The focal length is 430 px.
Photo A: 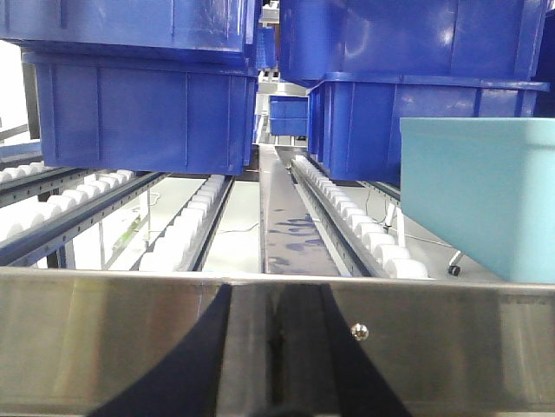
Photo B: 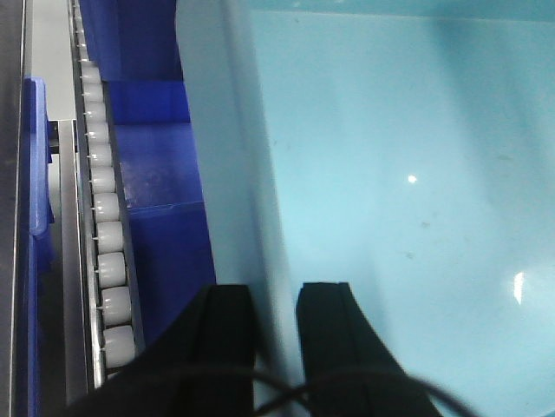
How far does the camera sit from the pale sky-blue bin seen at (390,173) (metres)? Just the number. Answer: 0.216
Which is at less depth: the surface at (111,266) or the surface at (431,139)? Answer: surface at (431,139)
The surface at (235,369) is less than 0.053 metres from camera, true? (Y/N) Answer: N.
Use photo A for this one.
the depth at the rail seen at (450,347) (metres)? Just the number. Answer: 0.207
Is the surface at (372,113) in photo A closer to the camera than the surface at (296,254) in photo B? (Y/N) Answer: N.
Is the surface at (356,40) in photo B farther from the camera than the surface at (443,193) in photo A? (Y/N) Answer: N.
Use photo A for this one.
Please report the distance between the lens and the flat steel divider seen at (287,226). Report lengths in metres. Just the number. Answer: 0.385
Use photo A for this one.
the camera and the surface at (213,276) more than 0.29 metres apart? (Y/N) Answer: N.
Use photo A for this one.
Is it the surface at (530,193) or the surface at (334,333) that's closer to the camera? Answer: surface at (334,333)
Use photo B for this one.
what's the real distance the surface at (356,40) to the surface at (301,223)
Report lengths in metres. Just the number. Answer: 0.102
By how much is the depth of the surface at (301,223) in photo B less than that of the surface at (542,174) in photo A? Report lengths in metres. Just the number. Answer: 0.039
